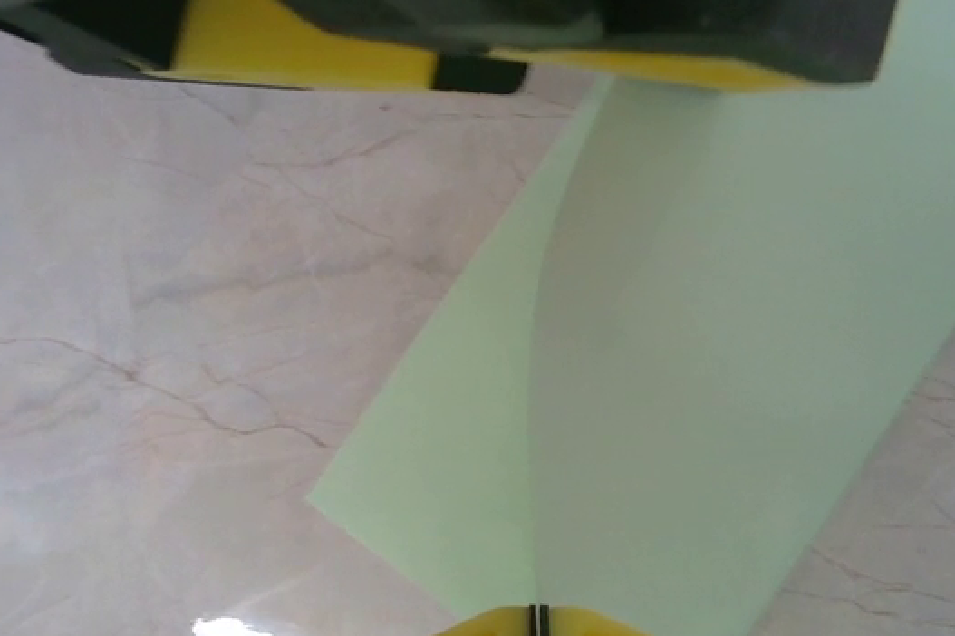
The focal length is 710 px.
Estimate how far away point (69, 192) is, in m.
0.179
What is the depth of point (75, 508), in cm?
16.8
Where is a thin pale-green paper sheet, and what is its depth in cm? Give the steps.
Position in the image: (636, 408)
Edge pixels: (570, 131), (921, 373)
Size in the image = sqrt((921 - 570)^2 + (373 - 131)^2) = 426 px
True size: about 9.4 cm
Distance = focal length * true size / size in the image = 710 * 9.4 / 426 = 15.7 cm
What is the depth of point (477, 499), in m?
0.160
